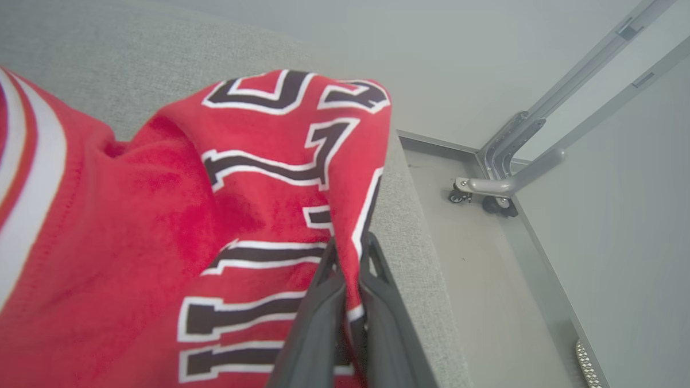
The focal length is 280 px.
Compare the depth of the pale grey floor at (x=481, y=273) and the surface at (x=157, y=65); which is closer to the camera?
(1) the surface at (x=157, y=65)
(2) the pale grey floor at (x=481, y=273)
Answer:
1
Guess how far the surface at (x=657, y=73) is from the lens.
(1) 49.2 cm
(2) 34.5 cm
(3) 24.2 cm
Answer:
1
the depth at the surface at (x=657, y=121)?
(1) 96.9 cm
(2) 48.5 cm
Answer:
2
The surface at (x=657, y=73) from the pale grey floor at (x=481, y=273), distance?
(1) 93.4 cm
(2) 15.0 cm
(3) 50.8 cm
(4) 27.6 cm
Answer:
3
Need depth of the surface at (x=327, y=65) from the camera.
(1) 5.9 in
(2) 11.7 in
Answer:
2
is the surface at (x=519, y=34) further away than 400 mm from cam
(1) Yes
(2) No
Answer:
1
